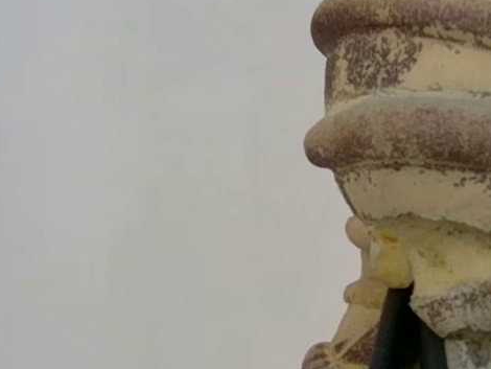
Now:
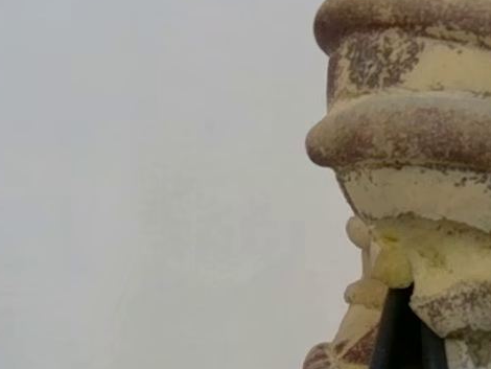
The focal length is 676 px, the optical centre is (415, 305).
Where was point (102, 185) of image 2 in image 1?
out of view
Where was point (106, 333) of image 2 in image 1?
out of view
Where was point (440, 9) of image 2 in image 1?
moved
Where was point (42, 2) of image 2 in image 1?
out of view
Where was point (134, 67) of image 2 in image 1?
out of view
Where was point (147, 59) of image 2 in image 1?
out of view
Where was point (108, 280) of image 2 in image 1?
out of view
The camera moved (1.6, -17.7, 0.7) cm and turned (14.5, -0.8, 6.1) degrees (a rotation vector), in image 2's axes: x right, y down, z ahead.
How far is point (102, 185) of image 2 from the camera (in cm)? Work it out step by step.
Same point in image 1: out of view, so can't triangulate
Depth by eye ≈ 23.6 cm
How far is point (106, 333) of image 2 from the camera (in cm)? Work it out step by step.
Same point in image 1: out of view, so can't triangulate
Depth by eye ≈ 23.1 cm
